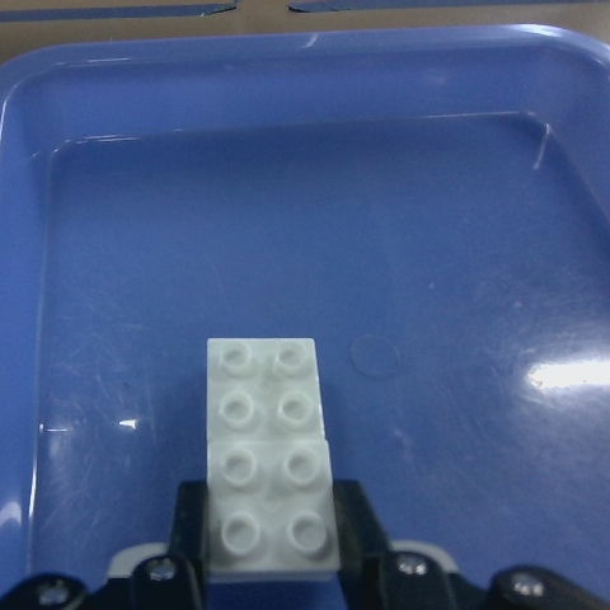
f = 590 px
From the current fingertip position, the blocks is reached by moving 0.0 inches left, 0.9 inches up and 0.1 inches back.
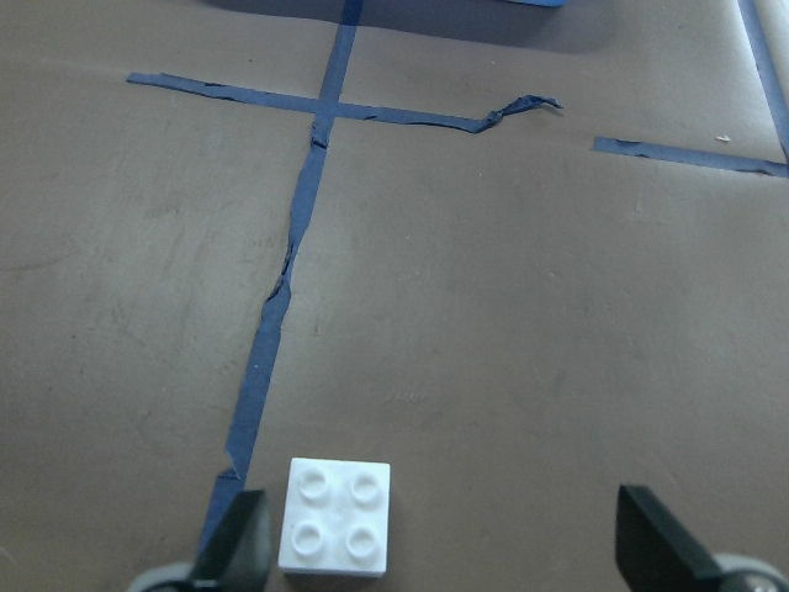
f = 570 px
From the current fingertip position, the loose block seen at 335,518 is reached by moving 1.2 inches left, 0.4 inches down and 0.5 inches forward.
